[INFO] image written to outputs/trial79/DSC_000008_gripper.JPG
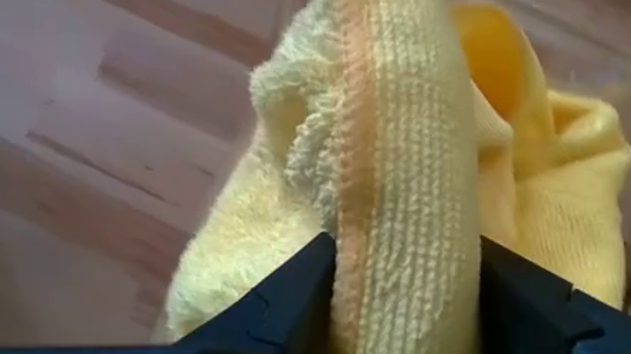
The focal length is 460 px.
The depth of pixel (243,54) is 26.7 centimetres.
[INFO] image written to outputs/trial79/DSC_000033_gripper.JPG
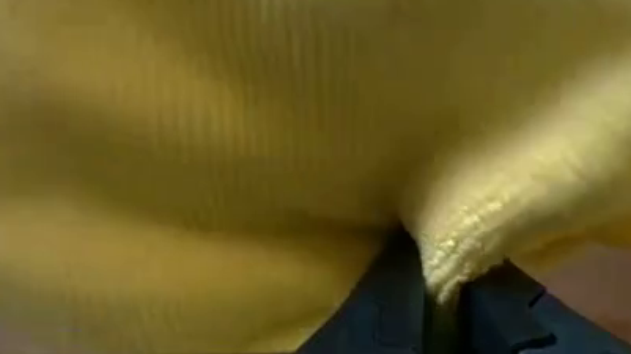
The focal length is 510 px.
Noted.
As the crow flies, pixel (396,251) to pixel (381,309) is 2.4 centimetres.
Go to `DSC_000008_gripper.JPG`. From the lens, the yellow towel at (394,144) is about 8.4 centimetres away.
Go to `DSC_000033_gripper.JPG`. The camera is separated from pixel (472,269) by 7.8 centimetres.
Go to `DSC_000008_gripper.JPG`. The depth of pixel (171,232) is 27.4 centimetres.
